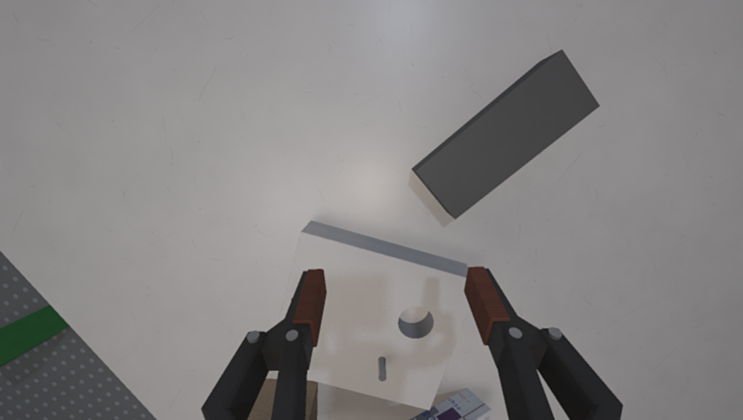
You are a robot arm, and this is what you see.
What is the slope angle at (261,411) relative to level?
90 degrees
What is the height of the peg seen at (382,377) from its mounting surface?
2.0 cm
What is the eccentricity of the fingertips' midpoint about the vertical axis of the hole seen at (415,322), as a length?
7.8 cm
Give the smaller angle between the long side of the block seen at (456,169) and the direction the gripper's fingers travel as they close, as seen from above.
39 degrees
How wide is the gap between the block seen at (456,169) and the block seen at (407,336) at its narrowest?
4.2 cm
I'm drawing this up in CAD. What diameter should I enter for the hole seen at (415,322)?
3.0 cm
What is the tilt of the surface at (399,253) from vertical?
0 degrees
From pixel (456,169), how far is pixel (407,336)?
14.5 cm
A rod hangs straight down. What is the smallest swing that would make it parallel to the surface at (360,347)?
90 degrees
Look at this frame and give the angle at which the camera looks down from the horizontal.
78 degrees
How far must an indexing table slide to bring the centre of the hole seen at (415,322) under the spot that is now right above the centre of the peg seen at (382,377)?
4.5 cm
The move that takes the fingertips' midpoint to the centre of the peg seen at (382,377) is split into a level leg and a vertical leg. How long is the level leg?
11.0 cm
